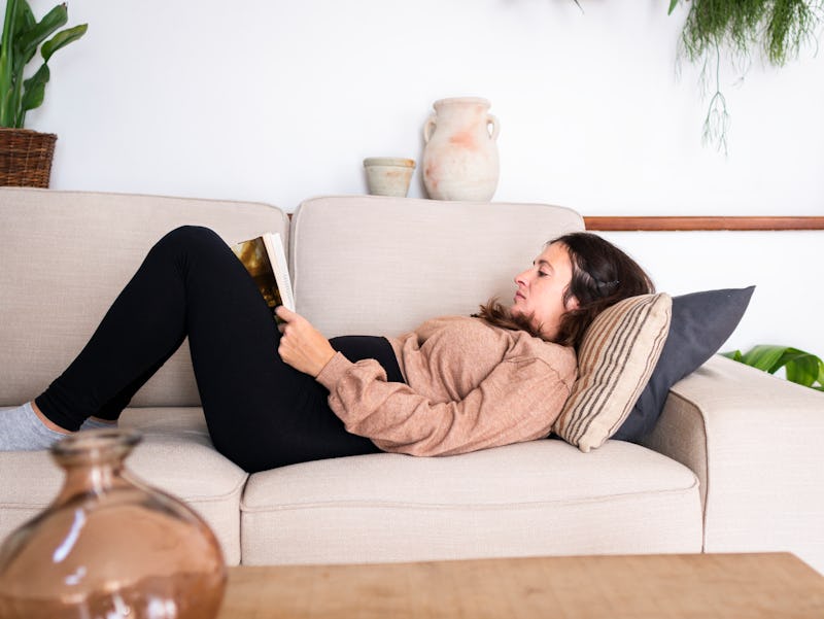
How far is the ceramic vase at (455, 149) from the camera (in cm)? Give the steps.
Edge pixels: (459, 97), (459, 201)
Actual span ≈ 29.0 cm
Span in the image = 201 - 97 = 104 px
Focal length ≈ 730 px
Depth = focal length * actual span / span in the image = 730 * 29.0 / 104 = 203.6 cm
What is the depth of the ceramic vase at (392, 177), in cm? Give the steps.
Edge pixels: (362, 166), (416, 166)
Actual span ≈ 14.9 cm
Span in the image = 416 - 362 = 54 px
Depth = focal length * actual span / span in the image = 730 * 14.9 / 54 = 201.4 cm
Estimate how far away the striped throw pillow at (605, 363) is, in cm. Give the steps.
Edge pixels: (658, 293), (584, 452)
Actual span ≈ 30.4 cm
Span in the image = sqrt((658 - 584)^2 + (452 - 293)^2) = 175 px
Depth = focal length * actual span / span in the image = 730 * 30.4 / 175 = 126.8 cm
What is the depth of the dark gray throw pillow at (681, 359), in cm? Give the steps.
Edge pixels: (754, 286), (612, 438)
Actual span ≈ 40.6 cm
Span in the image = sqrt((754 - 612)^2 + (438 - 286)^2) = 208 px
Depth = focal length * actual span / span in the image = 730 * 40.6 / 208 = 142.5 cm
